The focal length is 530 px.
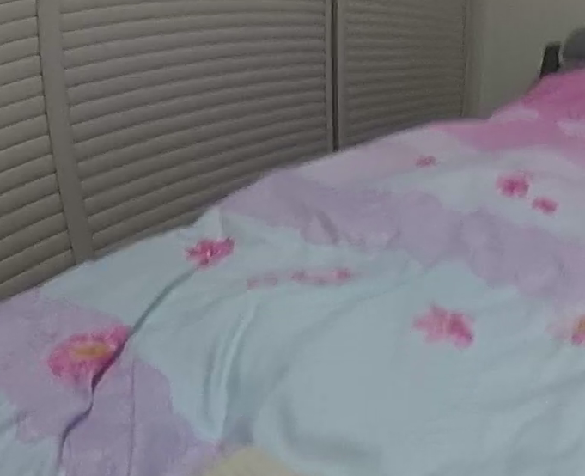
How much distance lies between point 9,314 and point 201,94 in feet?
3.056

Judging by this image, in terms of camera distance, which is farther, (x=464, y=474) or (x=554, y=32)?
(x=554, y=32)

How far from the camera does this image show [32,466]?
0.921ft

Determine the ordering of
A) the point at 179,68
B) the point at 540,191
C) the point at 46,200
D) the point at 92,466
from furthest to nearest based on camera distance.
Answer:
the point at 179,68 > the point at 46,200 > the point at 540,191 > the point at 92,466

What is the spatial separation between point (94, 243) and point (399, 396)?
951 mm

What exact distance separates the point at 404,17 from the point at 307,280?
5.372 ft

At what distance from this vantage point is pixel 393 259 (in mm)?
496

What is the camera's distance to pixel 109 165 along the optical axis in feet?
3.658

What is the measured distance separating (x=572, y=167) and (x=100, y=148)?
908 mm

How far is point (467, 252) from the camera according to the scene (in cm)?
49.0

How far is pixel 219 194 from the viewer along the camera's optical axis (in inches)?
54.18

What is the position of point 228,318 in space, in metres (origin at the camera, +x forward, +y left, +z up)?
(0.410, 0.050, -0.061)

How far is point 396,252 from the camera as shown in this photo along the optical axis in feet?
1.682

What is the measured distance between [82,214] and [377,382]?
3.013 ft

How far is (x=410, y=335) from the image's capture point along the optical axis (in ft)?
1.214

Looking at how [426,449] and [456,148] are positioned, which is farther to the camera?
[456,148]

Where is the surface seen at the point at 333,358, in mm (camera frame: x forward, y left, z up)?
(347, -27, -80)

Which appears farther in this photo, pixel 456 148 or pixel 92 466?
pixel 456 148

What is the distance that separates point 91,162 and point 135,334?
762 mm

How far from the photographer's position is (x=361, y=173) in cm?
73.8

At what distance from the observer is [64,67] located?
3.215 ft

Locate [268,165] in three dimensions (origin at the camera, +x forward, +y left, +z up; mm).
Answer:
(1491, 71, 206)

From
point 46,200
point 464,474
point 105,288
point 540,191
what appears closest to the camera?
point 464,474
